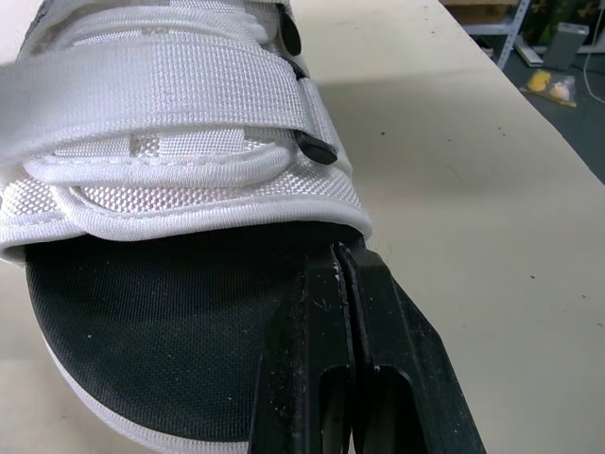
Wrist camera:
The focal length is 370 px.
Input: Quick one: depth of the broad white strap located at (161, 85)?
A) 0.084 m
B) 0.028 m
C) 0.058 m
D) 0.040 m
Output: A
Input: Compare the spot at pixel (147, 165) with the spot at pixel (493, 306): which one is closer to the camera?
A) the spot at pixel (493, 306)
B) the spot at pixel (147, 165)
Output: B
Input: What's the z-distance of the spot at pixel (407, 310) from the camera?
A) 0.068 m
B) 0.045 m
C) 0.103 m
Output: A
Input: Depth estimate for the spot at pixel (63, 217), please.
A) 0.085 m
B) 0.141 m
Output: A
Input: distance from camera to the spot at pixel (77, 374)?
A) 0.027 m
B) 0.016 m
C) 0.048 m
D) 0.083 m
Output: D
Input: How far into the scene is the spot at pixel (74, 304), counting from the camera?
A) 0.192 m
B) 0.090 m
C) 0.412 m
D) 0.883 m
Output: B
